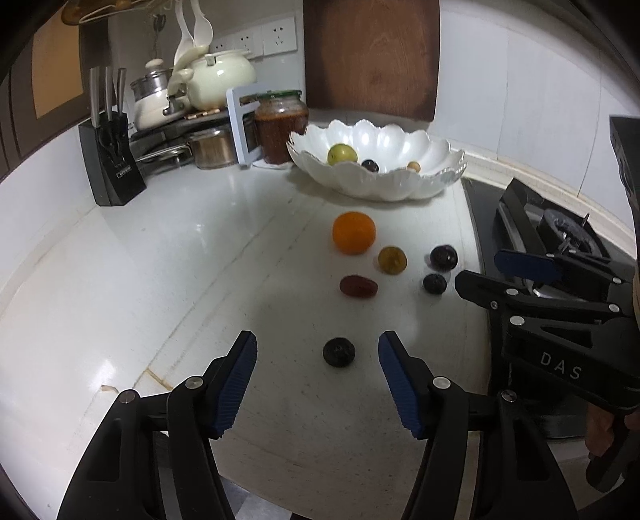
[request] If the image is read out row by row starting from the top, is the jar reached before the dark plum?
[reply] yes
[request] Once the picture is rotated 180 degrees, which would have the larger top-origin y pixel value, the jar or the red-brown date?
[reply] the jar
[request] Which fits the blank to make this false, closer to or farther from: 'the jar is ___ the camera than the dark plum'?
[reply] closer to
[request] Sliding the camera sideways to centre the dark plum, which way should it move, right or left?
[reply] right
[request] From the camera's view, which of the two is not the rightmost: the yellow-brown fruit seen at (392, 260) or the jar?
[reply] the jar
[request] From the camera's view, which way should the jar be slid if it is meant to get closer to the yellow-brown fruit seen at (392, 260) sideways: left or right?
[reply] right
